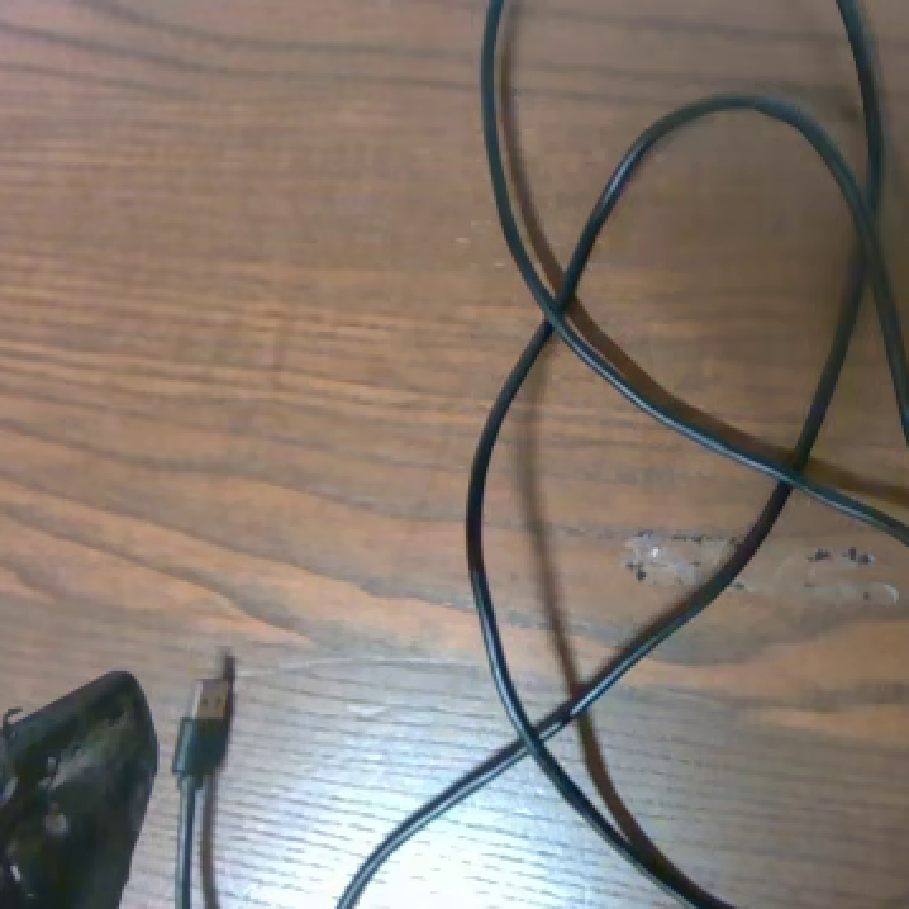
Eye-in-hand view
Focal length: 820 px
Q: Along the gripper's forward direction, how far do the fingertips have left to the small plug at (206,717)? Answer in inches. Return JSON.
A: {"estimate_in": 5}
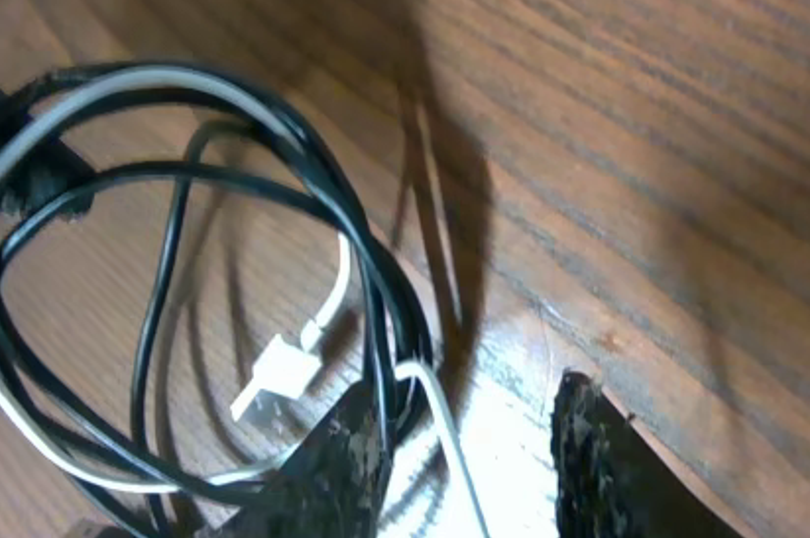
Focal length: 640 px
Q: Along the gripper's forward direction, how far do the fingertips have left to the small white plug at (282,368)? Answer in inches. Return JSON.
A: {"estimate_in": 3}
